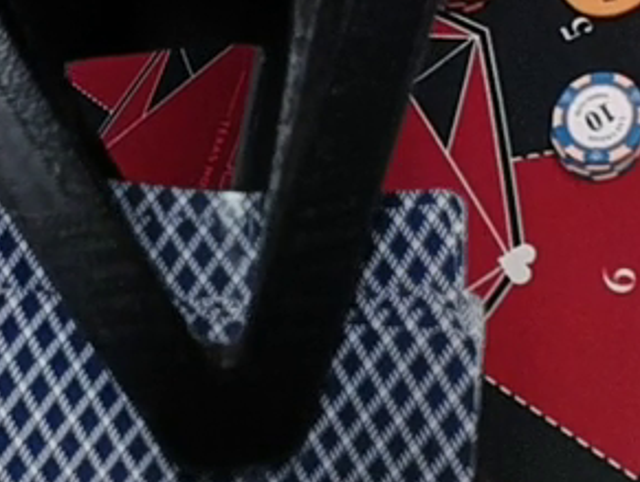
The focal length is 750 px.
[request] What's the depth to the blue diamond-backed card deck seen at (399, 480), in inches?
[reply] 3.2 in.
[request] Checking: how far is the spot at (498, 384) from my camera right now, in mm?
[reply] 291 mm.
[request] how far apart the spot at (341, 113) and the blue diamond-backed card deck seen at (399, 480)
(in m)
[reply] 0.040 m.
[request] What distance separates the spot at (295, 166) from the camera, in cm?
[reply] 7.6 cm.
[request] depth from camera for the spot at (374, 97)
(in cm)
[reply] 7.3 cm.
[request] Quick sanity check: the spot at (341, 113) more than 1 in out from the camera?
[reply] Yes.
